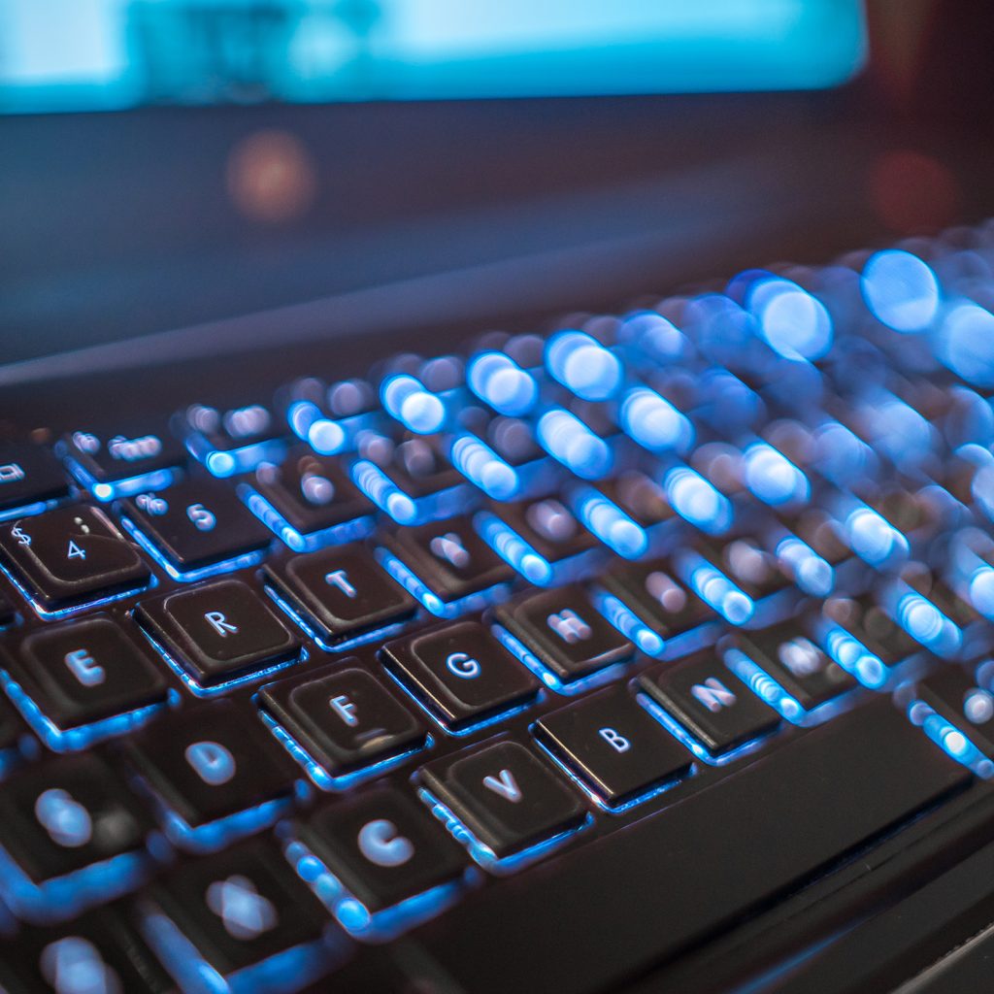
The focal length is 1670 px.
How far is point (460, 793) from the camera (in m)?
0.160
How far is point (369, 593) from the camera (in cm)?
18.1
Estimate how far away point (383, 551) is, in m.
0.191
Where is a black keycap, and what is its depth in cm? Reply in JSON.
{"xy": [239, 913], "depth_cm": 14.4}
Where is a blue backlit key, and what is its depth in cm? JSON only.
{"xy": [211, 775], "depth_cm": 15.4}
